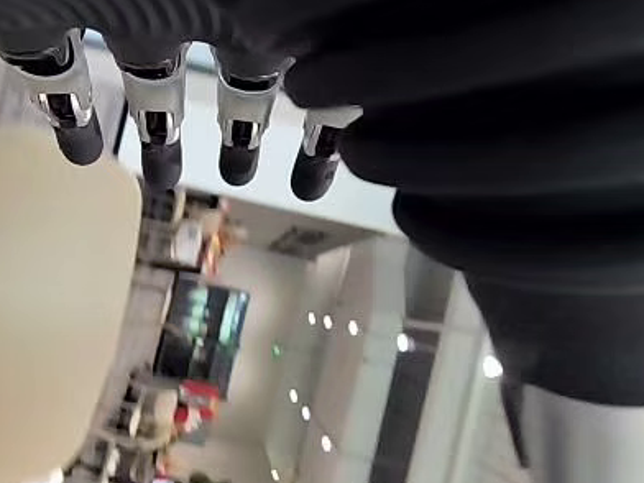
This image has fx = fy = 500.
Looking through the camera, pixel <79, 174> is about 51.6 cm away.
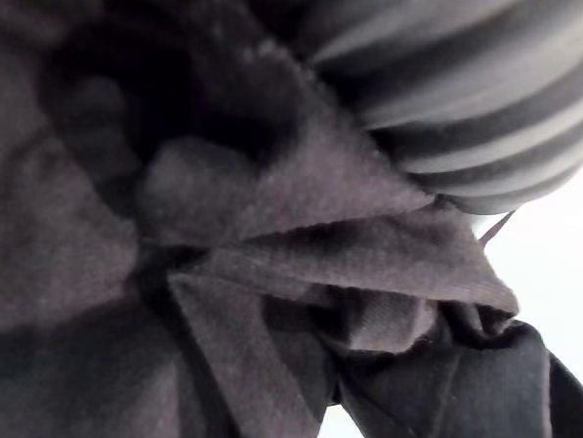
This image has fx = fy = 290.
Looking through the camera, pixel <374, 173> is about 6.0 cm away.
